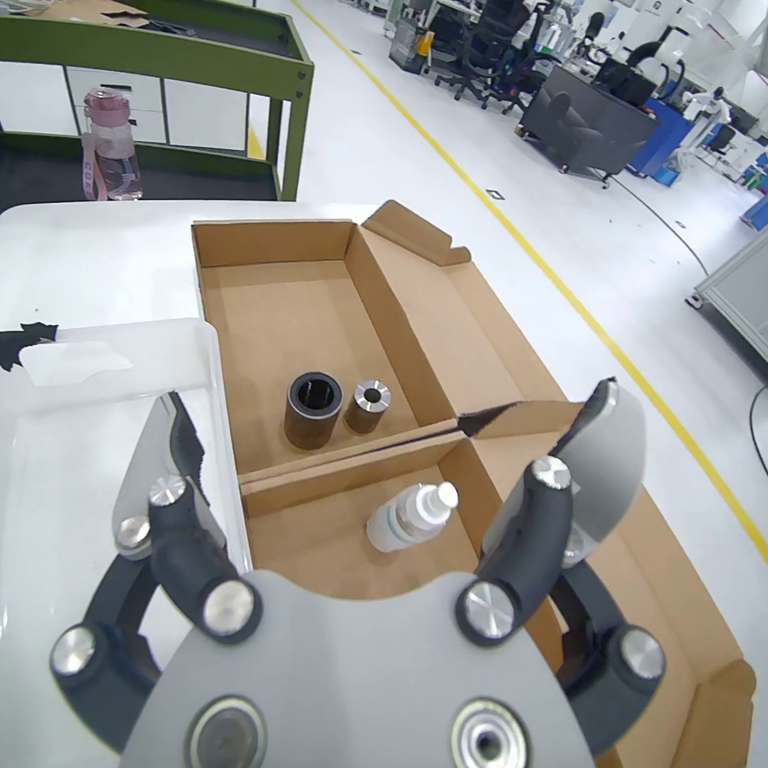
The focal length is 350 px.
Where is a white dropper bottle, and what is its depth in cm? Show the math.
Position in the image: (406, 521)
Endpoints: (398, 492), (428, 541)
Size in pixels = √((428 − 398)² + (541 − 492)²) = 57 px
True size ≈ 4.3 cm
Depth = focal length × true size / size in pixels = 350 × 4.3 / 57 = 26.4 cm
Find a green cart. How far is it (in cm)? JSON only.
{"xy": [118, 44], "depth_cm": 42.2}
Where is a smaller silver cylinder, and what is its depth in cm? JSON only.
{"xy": [367, 406], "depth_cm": 34.9}
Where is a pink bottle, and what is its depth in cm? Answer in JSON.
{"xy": [105, 145], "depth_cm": 67.4}
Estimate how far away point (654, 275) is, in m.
2.437
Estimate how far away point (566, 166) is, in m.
3.078
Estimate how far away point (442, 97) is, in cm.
336.3
